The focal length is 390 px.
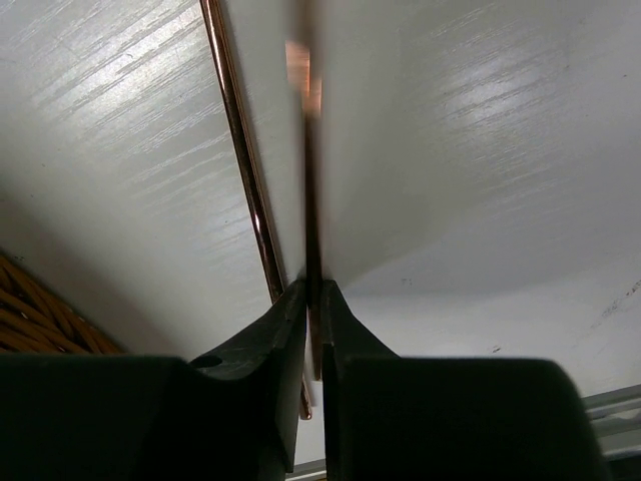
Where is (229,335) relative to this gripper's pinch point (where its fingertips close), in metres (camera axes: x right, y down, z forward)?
(-0.037, 0.022, 0.018)

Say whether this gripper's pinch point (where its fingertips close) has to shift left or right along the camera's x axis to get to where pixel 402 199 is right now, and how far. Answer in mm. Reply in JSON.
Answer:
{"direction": "right", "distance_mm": 29}

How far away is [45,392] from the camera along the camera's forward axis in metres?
0.032

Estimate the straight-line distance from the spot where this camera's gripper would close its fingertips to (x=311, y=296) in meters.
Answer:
0.029

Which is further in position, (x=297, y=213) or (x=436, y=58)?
(x=297, y=213)

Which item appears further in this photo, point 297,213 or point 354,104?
point 297,213

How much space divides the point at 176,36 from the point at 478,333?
0.495 feet

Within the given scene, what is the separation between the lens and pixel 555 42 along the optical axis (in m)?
0.096

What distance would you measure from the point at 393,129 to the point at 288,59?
0.034 m

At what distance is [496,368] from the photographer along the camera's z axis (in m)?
0.033

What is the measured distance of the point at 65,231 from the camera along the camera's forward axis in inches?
5.28

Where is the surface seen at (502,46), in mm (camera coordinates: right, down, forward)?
(43, -47, 97)

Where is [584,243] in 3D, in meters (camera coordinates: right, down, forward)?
(0.088, 0.002, 0.134)

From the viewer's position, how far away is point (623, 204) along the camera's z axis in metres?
0.125

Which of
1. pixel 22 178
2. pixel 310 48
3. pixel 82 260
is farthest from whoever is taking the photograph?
pixel 82 260

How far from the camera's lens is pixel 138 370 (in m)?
0.033

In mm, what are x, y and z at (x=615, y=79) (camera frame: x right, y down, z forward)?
(75, -41, 101)

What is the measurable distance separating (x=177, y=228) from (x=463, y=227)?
96 millimetres

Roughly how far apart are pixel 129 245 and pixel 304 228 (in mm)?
62

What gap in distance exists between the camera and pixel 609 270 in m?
0.142

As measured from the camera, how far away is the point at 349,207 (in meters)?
0.127

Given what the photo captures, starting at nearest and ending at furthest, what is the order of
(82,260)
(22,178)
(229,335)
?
1. (22,178)
2. (82,260)
3. (229,335)

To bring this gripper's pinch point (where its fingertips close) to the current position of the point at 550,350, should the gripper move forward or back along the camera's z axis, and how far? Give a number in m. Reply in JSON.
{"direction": "forward", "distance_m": 0.022}

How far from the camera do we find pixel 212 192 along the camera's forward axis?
12.4 centimetres

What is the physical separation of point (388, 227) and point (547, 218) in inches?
2.06

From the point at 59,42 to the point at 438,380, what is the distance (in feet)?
0.386

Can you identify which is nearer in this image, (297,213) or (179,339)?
(297,213)
